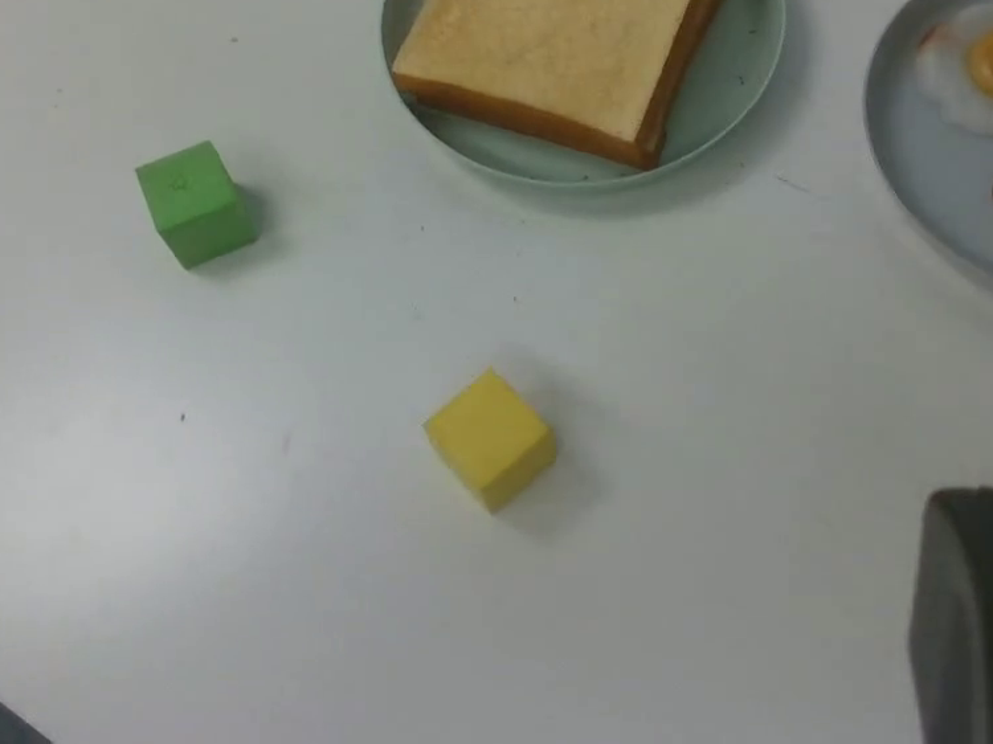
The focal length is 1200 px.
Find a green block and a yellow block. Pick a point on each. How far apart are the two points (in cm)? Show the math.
Green block: at (195, 203), depth ≈ 51.6 cm
Yellow block: at (490, 438), depth ≈ 46.3 cm
Offset across the image ≈ 15.9 cm
Depth offset = 51.6 − 46.3 = 5.3 cm
Total distance = √(offset across the image² + depth offset²) = √(15.9² + 5.3²) = 16.8 cm
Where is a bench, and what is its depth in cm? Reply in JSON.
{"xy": [303, 597], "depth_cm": 47.9}
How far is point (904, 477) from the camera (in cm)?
49.0
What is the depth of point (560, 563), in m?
0.481
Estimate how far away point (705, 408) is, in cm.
50.7
